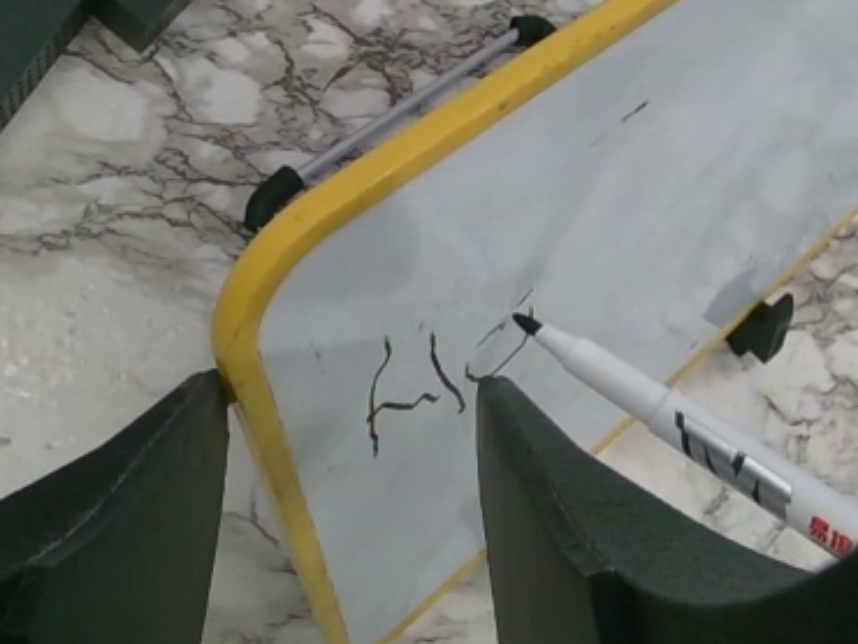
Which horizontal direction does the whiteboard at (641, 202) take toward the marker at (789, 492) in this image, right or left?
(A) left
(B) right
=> (B) right
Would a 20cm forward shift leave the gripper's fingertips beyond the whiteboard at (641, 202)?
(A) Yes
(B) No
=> (A) Yes
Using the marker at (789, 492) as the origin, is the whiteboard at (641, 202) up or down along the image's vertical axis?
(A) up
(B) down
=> (A) up
